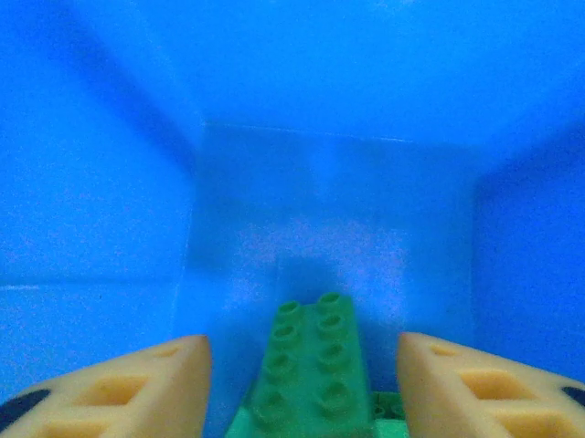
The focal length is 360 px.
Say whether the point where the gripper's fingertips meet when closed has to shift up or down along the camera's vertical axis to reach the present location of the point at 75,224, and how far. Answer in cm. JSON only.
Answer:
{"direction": "up", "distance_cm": 3.4}

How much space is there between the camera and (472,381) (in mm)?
69

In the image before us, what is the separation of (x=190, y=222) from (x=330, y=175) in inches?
2.58

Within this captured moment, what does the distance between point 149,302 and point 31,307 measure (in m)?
0.056

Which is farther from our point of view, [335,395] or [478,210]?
[478,210]

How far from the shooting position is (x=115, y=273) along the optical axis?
105 millimetres

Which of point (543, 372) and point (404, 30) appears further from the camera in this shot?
point (404, 30)

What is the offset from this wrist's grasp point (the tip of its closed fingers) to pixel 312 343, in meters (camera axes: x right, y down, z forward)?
(0.003, 0.001, 0.012)

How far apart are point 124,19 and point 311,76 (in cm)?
5.8

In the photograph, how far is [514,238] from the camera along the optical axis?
5.02 inches

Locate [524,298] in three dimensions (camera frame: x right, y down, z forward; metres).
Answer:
(0.076, 0.027, 0.119)

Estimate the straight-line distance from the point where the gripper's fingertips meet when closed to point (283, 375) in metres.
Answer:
0.007

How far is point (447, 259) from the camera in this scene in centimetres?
15.4

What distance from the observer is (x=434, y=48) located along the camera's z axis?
0.104 meters

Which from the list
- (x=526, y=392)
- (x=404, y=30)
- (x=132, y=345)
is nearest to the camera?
(x=526, y=392)

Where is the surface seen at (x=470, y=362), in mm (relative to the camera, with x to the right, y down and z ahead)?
(35, 29, 72)

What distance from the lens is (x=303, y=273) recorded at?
0.506 ft

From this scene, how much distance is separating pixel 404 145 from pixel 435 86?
0.137 feet

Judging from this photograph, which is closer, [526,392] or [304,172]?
[526,392]

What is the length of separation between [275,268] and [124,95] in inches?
3.46

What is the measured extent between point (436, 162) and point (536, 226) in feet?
0.177

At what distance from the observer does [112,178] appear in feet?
0.326

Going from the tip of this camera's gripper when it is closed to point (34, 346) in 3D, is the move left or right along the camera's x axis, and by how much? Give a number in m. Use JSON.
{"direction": "left", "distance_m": 0.058}

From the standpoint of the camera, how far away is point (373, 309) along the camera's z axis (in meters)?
0.151

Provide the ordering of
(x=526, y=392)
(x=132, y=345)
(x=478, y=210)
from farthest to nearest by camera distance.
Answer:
(x=478, y=210) → (x=132, y=345) → (x=526, y=392)

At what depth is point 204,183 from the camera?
0.162 metres

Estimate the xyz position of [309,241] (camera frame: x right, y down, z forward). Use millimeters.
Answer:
(5, 9, 156)
